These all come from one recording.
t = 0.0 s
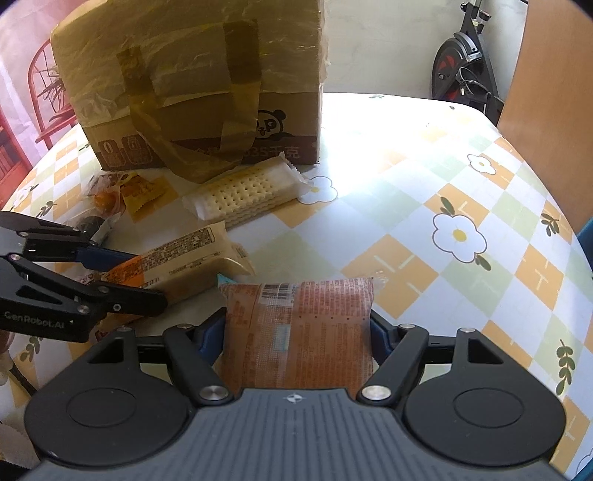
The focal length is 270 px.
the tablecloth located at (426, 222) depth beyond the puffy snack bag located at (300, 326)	4.8 inches
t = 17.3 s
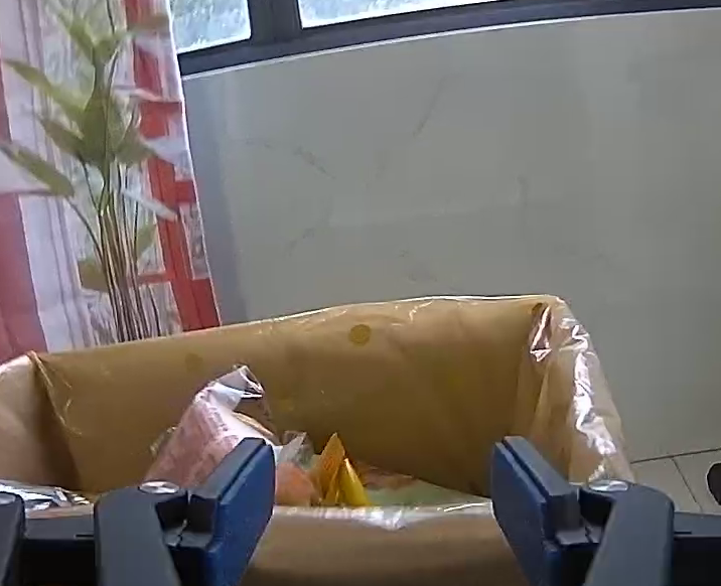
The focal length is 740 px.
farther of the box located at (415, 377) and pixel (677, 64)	pixel (677, 64)
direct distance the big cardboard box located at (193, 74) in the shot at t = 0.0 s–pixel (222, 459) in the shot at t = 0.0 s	10.1 inches
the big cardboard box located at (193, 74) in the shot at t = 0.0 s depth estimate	7.7 inches
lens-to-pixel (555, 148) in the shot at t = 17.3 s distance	61.0 inches
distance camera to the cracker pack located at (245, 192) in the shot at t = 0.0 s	9.7 inches
